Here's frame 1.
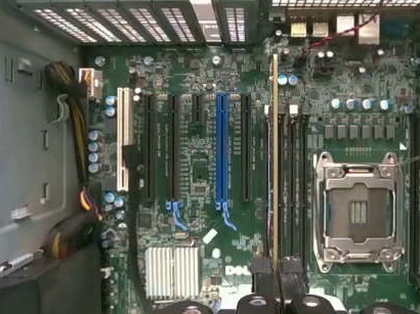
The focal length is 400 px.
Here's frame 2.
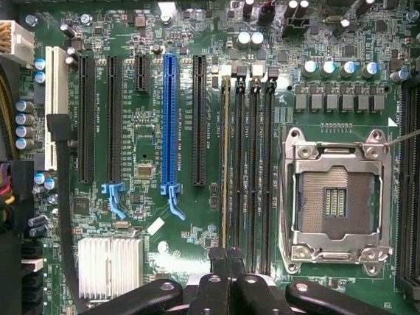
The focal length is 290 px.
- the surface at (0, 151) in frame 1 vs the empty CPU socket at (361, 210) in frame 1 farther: empty CPU socket at (361, 210) in frame 1
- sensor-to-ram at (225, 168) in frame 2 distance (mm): 205
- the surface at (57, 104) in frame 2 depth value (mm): 198
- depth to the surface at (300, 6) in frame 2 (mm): 193
